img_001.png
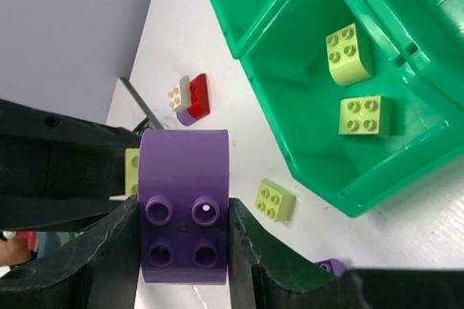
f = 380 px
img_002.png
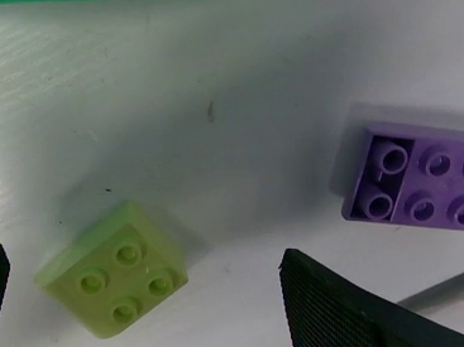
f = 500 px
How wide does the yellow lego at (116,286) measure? 4.3 cm.
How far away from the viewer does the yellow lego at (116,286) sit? 16.9 cm.
